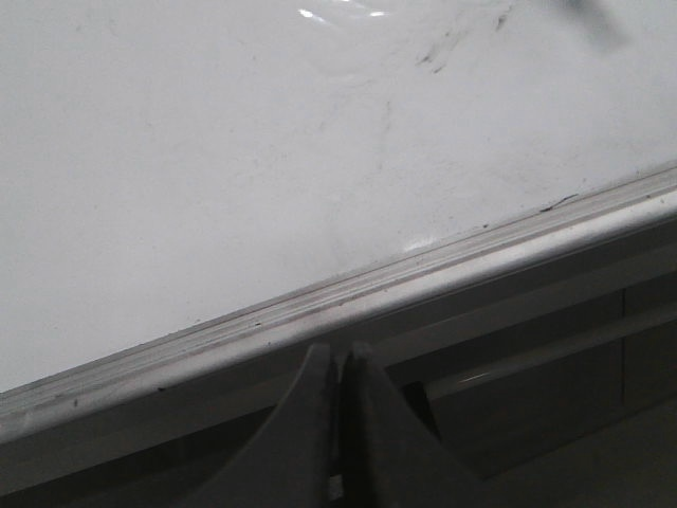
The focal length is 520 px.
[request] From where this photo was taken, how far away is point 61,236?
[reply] Approx. 20.4 centimeters.
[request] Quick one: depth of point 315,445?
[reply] Approx. 7.4 centimeters.
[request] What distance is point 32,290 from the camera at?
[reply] Approx. 20.3 centimeters.
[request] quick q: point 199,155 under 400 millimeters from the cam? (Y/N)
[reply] Y.
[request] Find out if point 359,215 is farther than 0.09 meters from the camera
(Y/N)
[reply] Y.
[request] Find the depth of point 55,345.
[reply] Approx. 20.2 centimeters.
